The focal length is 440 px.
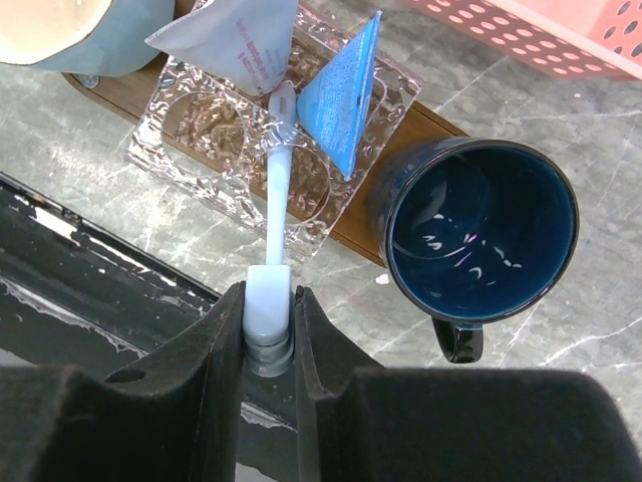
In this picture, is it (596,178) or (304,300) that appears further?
(596,178)

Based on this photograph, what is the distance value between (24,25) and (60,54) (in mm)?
26

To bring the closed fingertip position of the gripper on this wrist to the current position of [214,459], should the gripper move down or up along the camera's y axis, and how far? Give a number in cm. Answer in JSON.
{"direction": "down", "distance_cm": 1.8}

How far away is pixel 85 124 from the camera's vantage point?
284 mm

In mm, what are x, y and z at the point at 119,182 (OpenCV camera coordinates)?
(-142, -41, 296)

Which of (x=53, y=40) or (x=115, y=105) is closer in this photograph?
(x=53, y=40)

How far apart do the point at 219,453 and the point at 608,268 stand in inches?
14.07

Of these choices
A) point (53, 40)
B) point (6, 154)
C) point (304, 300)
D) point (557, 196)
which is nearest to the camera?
point (304, 300)

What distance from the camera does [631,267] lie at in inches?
13.59

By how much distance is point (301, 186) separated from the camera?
8.00 inches

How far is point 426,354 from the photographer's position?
0.351 meters

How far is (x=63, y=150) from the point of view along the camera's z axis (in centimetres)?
28.7

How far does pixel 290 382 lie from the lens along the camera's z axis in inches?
13.62

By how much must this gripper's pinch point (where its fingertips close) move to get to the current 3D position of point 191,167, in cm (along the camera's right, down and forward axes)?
(-4.3, -5.2, 4.8)

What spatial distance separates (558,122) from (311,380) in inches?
12.15

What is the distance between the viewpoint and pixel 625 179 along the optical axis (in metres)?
0.326

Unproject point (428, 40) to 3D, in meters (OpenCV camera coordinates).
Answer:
(0.070, -0.131, 0.290)

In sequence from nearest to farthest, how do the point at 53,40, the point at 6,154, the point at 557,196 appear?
the point at 53,40 → the point at 557,196 → the point at 6,154

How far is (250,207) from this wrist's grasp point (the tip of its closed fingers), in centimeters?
6.6

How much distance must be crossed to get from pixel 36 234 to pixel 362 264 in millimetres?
240

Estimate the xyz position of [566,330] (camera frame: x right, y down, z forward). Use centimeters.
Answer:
(19.1, 7.1, 35.5)

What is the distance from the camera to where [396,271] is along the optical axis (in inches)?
8.36

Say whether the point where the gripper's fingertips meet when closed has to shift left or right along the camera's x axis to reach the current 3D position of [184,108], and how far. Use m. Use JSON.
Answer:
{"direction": "left", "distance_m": 0.043}

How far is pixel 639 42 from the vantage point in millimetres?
252

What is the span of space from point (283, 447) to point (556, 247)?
26.2cm

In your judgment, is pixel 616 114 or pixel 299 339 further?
pixel 616 114

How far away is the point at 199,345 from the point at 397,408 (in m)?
0.065
